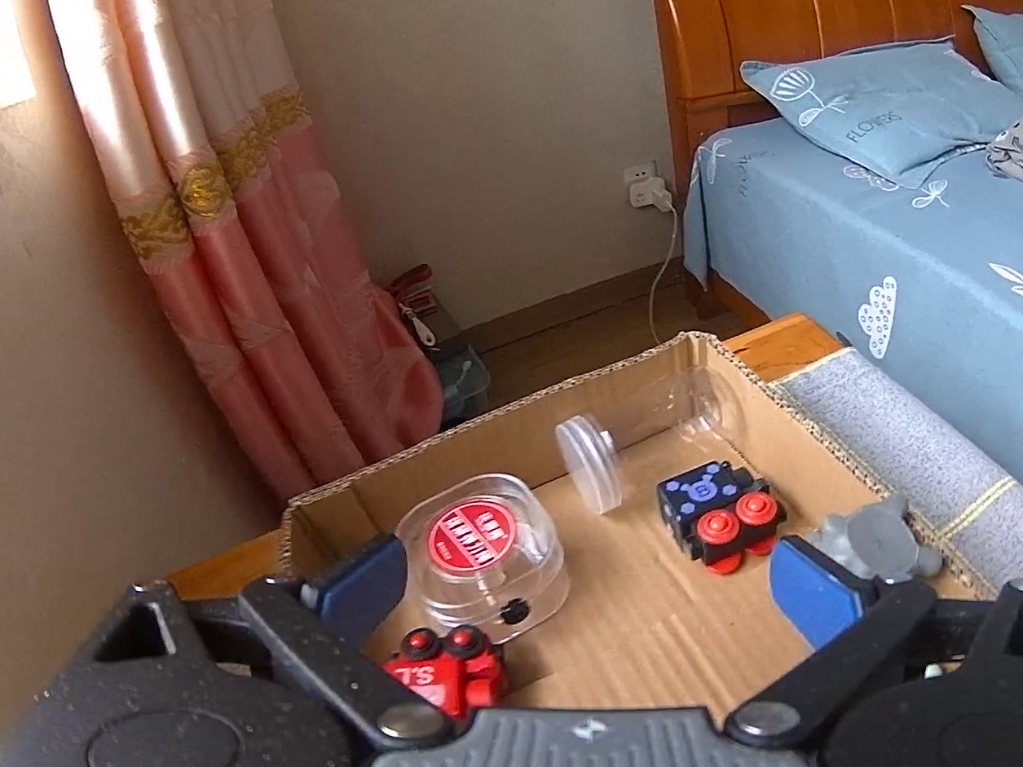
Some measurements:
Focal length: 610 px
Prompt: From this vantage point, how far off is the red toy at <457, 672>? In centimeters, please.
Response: That's 23.2cm.

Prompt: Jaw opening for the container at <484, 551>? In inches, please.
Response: 2.9in or so.

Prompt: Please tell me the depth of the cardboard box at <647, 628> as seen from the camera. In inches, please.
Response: The cardboard box at <647, 628> sits about 10.7in away.

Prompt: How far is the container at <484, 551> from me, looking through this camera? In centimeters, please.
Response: The camera is 27.2cm from the container at <484, 551>.

